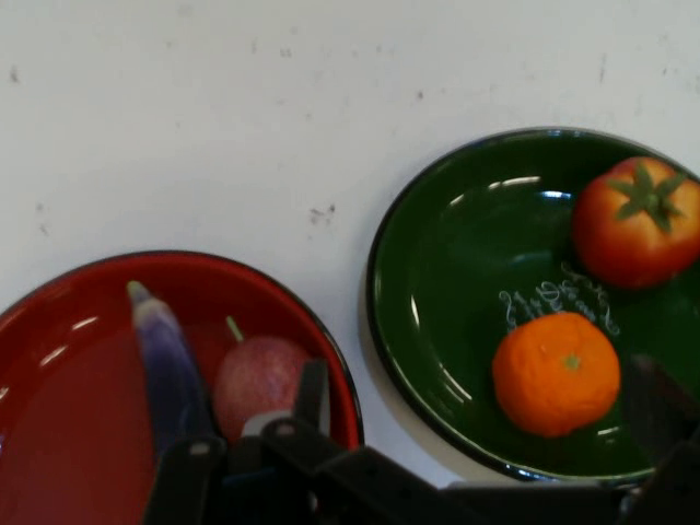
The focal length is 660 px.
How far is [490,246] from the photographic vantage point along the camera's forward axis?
1.386ft

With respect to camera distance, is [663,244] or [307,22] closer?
[663,244]

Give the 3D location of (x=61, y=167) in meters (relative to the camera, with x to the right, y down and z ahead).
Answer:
(-0.208, -0.068, 0.481)

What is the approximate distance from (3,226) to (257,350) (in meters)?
0.230

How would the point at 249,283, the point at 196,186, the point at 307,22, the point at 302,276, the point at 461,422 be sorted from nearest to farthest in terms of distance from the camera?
1. the point at 461,422
2. the point at 249,283
3. the point at 302,276
4. the point at 196,186
5. the point at 307,22

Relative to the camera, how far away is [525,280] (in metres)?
0.410

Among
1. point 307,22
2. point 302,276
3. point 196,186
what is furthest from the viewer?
point 307,22

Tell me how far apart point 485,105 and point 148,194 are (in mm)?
248

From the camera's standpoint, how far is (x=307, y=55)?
51.7 centimetres

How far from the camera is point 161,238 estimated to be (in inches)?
17.58

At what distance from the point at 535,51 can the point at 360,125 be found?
146mm

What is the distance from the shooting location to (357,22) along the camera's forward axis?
53.0 centimetres

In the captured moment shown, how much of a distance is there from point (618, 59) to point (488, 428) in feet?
0.978

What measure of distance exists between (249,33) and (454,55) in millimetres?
164

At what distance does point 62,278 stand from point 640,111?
39.8 centimetres

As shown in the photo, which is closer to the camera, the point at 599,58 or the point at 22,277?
the point at 22,277

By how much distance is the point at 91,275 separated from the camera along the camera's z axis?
1.309 ft

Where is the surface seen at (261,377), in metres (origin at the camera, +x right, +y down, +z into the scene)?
(-0.045, 0.059, 0.337)

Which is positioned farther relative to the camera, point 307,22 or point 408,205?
point 307,22

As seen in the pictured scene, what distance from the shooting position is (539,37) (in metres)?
0.507

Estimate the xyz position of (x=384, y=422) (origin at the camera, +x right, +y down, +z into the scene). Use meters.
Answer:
(0.019, 0.092, 0.380)

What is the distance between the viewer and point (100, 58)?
531 mm

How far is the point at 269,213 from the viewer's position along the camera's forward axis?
451 mm
